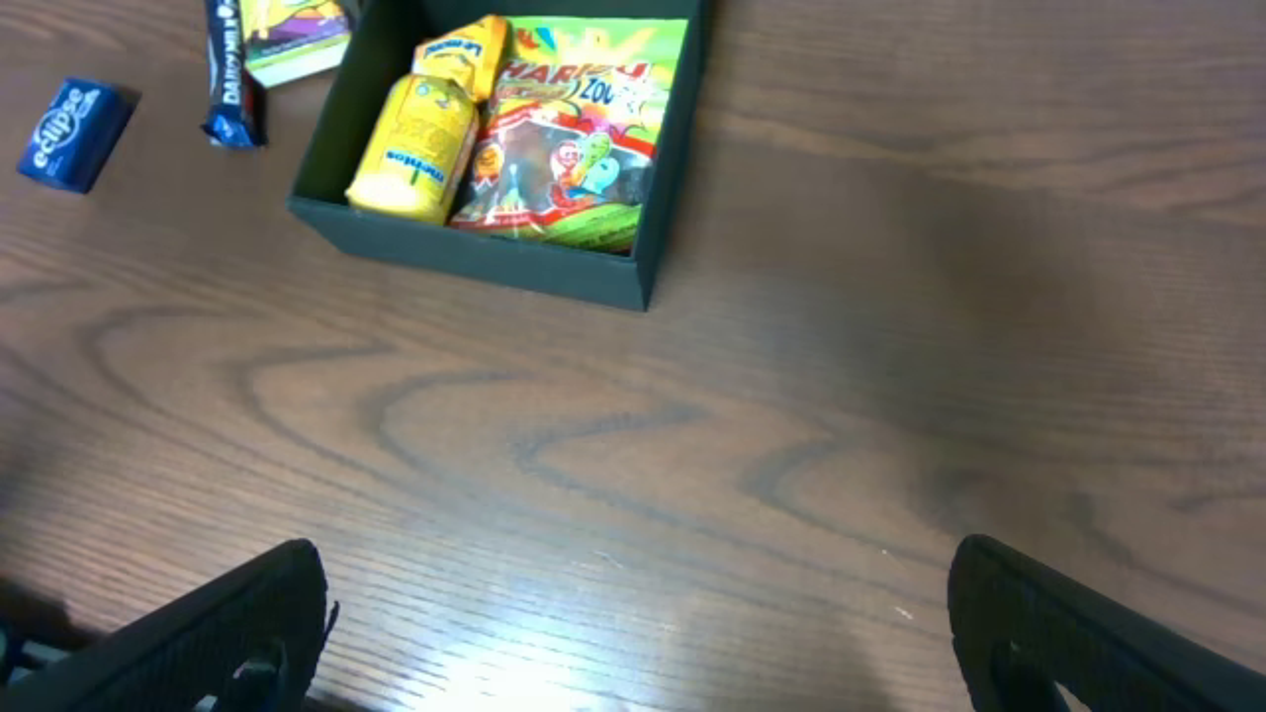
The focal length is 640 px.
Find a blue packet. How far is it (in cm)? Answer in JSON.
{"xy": [90, 109], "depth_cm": 43.9}
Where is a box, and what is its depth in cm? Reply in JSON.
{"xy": [600, 277], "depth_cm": 35.1}
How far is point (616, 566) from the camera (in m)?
0.358
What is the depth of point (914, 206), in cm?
39.9
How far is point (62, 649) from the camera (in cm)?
36.7
